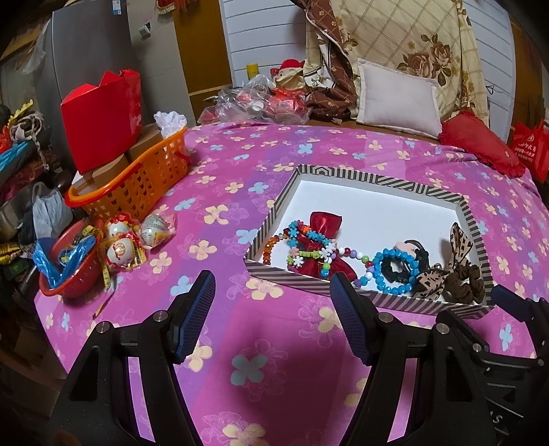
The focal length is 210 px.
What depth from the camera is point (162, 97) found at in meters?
1.19

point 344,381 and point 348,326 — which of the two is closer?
point 348,326

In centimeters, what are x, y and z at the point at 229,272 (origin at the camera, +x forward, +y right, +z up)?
(27.2, -5.5, -6.4)

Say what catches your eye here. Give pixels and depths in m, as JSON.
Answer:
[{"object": "orange basket", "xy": [136, 184], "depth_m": 0.347}]

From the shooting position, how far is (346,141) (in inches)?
21.27

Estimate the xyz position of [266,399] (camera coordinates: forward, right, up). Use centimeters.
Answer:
(15.2, -0.5, -16.8)

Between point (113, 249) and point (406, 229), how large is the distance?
1.526 feet

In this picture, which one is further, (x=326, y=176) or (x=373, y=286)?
(x=326, y=176)

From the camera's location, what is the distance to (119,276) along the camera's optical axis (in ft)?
0.92

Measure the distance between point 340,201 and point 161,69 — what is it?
1526 millimetres

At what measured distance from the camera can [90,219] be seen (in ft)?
0.98

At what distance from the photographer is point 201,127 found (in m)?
0.71

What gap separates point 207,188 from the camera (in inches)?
17.24

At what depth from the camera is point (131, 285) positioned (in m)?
0.27

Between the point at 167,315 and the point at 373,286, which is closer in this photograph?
the point at 167,315

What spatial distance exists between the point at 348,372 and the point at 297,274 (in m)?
0.12

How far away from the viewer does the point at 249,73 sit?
0.93 m

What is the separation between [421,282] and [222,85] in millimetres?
1330
